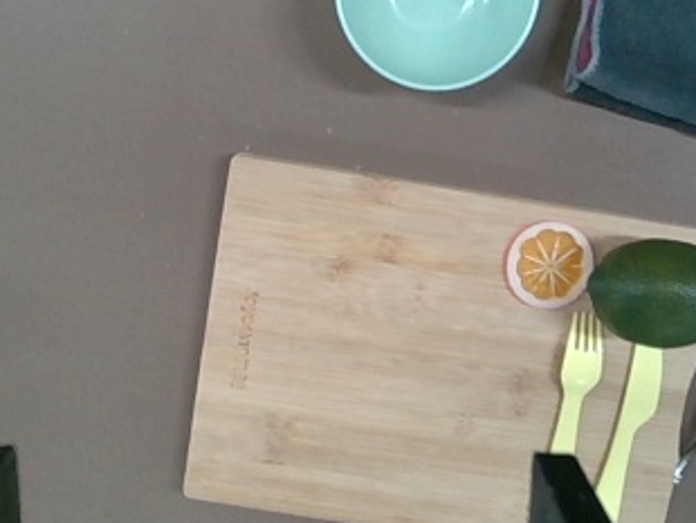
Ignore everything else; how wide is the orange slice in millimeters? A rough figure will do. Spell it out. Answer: fifty-five millimetres
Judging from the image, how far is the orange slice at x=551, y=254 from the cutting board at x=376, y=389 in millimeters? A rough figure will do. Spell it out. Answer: one hundred forty-six millimetres
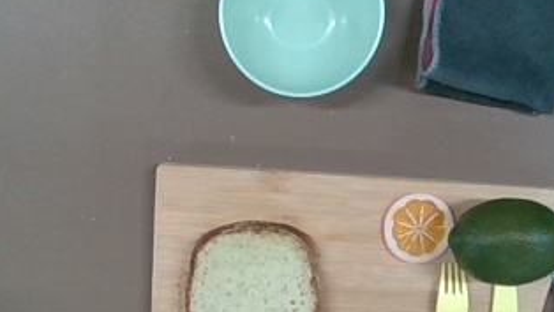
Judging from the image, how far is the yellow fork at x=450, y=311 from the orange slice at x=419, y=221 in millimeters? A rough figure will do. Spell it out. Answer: seventy-nine millimetres
